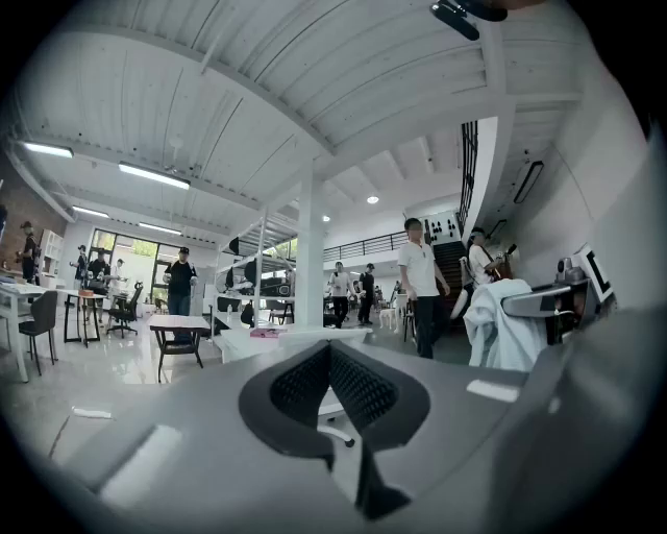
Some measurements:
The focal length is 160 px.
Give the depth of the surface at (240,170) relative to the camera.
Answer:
2.06 metres
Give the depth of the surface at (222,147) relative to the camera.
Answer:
1.58 metres
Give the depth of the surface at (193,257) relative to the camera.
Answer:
4.03 metres
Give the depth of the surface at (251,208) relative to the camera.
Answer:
2.83 metres
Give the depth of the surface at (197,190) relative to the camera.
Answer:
2.06 metres
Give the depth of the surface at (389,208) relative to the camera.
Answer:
7.46 metres
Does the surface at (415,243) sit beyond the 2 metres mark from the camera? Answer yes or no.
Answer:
no
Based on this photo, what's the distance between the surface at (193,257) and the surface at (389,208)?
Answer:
8.46 metres
